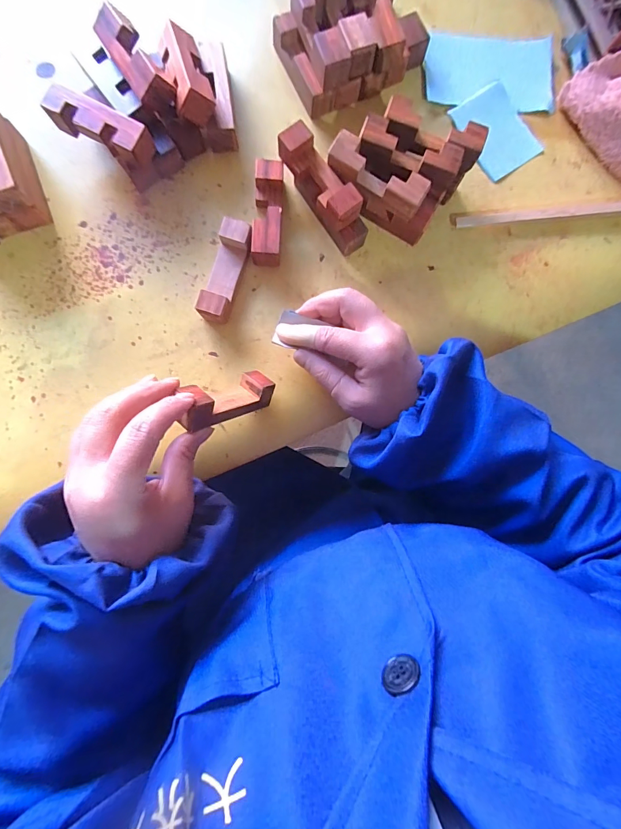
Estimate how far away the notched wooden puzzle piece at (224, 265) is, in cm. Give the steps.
Endpoints: (241, 220), (209, 322)
Physical size ≈ 8.5 cm
Size in pixels = √((241 − 209)² + (322 − 220)²) = 107 px
Focal length ≈ 370 px
Depth = focal length × physical size / size in pixels = 370 × 8.5 / 107 = 29.4 cm
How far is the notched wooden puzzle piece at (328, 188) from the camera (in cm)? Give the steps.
Endpoints: (282, 130), (363, 244)
Physical size ≈ 10.9 cm
Size in pixels = √((363 − 282)² + (244 − 130)²) = 140 px
Depth = focal length × physical size / size in pixels = 370 × 10.9 / 140 = 28.8 cm
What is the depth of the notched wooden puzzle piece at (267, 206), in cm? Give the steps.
Endpoints: (271, 159), (265, 266)
Physical size ≈ 8.6 cm
Size in pixels = √((271 − 265)² + (266 − 159)²) = 107 px
Depth = focal length × physical size / size in pixels = 370 × 8.6 / 107 = 29.7 cm
